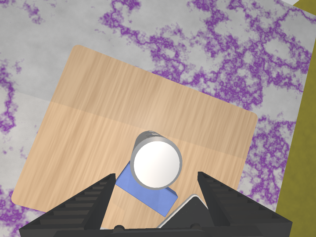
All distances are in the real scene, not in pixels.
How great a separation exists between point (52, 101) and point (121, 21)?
0.642 feet

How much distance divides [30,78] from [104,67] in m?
0.13

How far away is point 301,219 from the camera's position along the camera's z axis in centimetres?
108.4

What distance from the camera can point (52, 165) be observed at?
9.92 inches

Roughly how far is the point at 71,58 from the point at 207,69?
0.26 meters

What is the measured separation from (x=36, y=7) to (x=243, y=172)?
50.2 cm

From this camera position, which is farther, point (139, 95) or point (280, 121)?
point (280, 121)

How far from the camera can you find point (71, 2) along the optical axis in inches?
10.47

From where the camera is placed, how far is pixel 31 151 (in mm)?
249

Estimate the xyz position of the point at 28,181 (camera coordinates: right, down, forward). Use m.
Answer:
(-0.222, 0.107, 0.246)

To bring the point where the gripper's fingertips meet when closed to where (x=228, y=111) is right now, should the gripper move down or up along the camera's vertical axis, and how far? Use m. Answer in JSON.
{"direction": "up", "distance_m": 0.064}

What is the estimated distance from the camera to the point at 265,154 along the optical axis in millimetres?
302

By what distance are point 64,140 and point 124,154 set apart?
0.355ft

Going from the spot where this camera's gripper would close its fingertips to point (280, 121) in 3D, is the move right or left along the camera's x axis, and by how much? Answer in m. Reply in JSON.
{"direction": "right", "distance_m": 0.265}

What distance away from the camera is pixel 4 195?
242mm

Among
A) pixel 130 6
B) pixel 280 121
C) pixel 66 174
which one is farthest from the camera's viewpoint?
pixel 280 121

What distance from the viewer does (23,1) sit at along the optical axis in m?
0.26

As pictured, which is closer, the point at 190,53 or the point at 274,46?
the point at 190,53

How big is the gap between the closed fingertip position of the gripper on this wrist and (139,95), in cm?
18.0

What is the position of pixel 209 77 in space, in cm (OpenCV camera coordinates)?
(10.5, -8.3, 29.3)

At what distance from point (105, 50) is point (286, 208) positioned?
155.1 centimetres

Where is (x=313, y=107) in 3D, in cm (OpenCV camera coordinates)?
(122.3, -8.8, 113.2)

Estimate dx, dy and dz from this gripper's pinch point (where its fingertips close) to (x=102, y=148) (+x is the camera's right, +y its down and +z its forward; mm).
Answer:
(-100, 5, 138)

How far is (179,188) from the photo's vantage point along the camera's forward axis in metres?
0.28

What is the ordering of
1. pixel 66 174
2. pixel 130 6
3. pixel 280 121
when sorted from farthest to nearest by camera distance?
pixel 280 121 > pixel 130 6 > pixel 66 174

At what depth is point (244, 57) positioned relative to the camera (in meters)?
0.30
